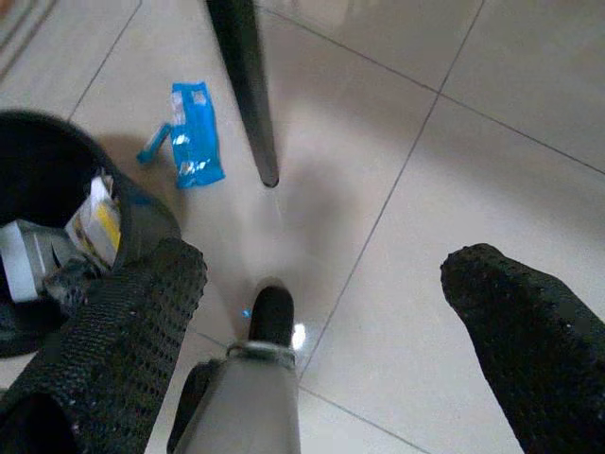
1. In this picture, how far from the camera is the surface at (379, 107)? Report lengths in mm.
649mm
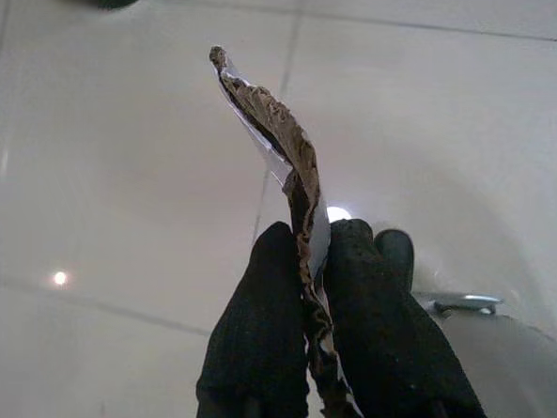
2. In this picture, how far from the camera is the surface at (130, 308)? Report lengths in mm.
617mm
